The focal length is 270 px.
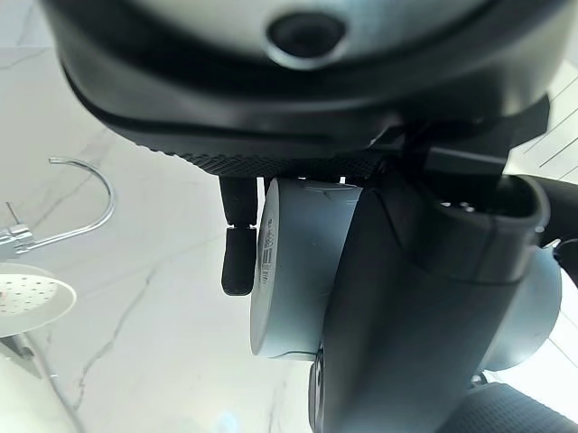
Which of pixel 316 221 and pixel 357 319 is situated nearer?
pixel 357 319

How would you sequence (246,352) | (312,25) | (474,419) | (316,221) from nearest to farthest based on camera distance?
(312,25) → (474,419) → (316,221) → (246,352)

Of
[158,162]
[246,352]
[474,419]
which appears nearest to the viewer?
[474,419]

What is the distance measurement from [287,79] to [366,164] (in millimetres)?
46

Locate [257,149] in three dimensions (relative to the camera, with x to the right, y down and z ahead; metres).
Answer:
(-0.010, -0.018, 0.064)

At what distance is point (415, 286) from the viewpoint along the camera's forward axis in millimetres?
55

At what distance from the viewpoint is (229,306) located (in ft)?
2.428

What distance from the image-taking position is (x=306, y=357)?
95mm

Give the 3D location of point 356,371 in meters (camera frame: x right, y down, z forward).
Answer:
(0.013, 0.035, 0.067)

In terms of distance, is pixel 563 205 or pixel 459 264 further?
pixel 563 205

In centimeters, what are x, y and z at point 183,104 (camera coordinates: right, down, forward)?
(-2.2, -2.4, 5.2)

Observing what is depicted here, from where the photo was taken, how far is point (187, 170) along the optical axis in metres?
0.958

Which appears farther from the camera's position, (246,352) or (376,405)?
(246,352)

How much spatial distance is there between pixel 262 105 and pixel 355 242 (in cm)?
4.0

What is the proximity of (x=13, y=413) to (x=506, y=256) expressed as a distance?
1.737 feet

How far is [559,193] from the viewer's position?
0.108 m

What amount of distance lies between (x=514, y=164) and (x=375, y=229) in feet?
3.635

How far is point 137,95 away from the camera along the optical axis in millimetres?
52

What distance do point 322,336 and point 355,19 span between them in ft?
0.265

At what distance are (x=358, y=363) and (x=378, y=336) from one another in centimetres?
1.1

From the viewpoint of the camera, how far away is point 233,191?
0.130m

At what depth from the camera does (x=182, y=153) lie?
2.71 inches

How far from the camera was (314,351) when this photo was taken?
0.093m
